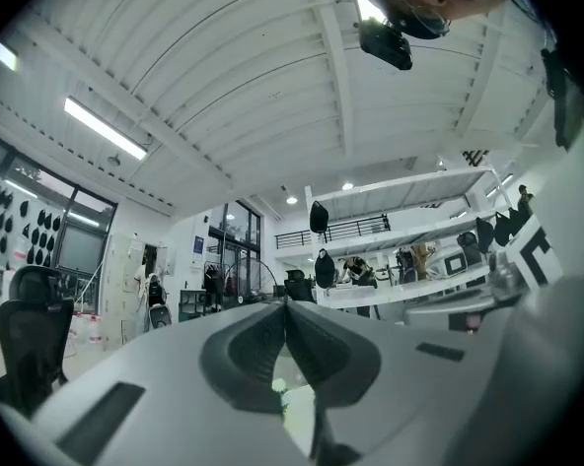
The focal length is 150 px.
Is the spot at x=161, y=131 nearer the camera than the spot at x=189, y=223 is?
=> Yes.
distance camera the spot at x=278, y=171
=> 6.9 feet.
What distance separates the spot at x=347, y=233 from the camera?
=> 22.3 feet.
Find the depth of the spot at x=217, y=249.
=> 14.8 feet.
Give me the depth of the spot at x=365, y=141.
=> 5.8 feet.
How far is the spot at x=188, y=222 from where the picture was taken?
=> 11.0 feet.
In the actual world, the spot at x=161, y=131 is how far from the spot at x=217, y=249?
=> 12.9 feet.
